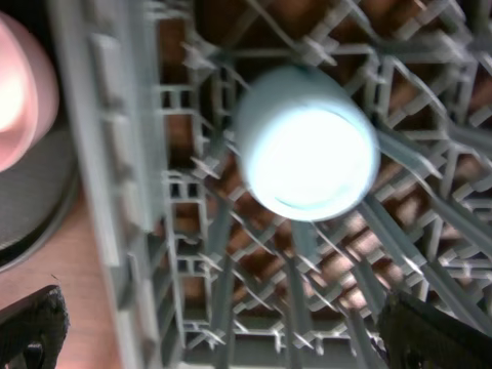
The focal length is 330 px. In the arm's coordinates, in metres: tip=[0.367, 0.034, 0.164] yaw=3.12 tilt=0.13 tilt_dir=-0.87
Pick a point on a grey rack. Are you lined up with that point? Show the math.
Grey rack: pixel (171, 333)
Going straight down, the gripper lands at: (242, 158)
Offset right in the picture ≈ -0.058 m
Offset up in the picture ≈ -0.154 m
Picture right, in the arm's axes = (cos(yaw), sin(yaw)) = (cos(3.12), sin(3.12)) = (-1.000, 0.022)
Picture up, in the arm's axes = (-sin(yaw), cos(yaw)) = (-0.022, -1.000)
Move = offset right × picture right + offset up × picture up = -0.058 × (-1.000, 0.022) + (-0.154) × (-0.022, -1.000) = (0.061, 0.153) m
New position = tip + move = (0.367, 0.034) + (0.061, 0.153) = (0.428, 0.187) m
Length of the move = √(0.061² + 0.153²) = 0.165 m
Lined up (within 0.02 m)? 0.165 ≥ 0.02, so no
